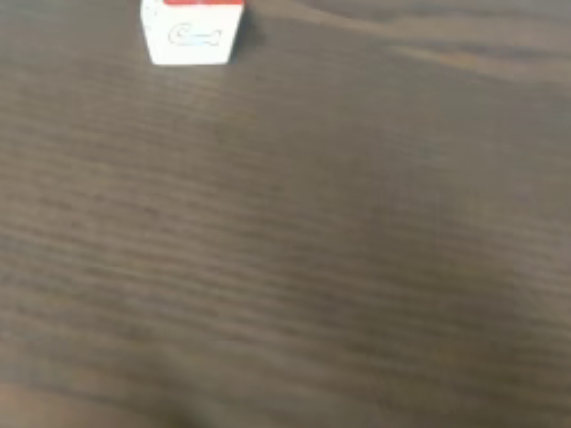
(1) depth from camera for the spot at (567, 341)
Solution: about 25.4 cm
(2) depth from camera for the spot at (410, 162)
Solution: about 27.8 cm
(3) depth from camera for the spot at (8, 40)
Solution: about 25.9 cm
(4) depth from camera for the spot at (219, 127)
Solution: about 26.2 cm
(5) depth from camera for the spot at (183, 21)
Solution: about 25.4 cm
